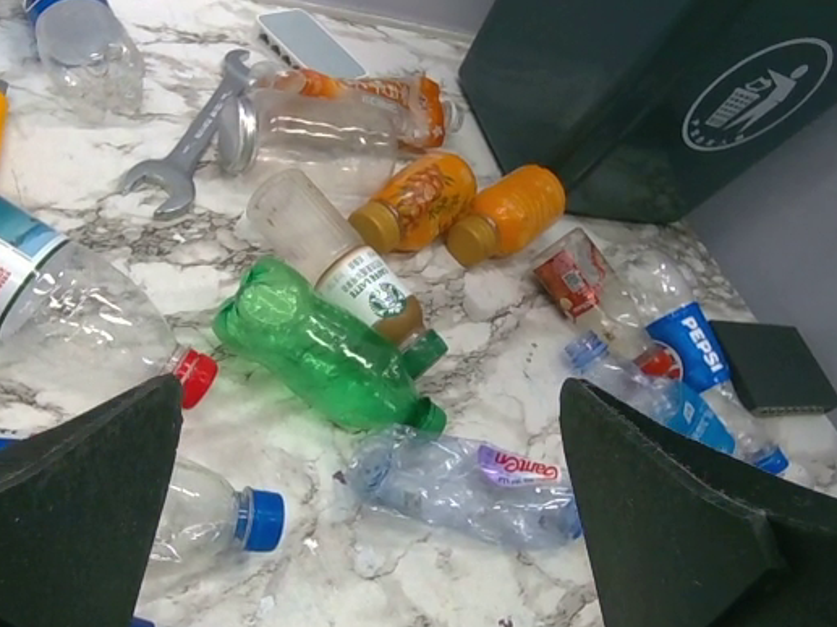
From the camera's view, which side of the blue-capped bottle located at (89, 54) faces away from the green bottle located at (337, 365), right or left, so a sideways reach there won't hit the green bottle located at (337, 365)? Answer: left
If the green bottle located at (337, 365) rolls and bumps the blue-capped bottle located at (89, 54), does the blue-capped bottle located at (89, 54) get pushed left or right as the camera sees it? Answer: left
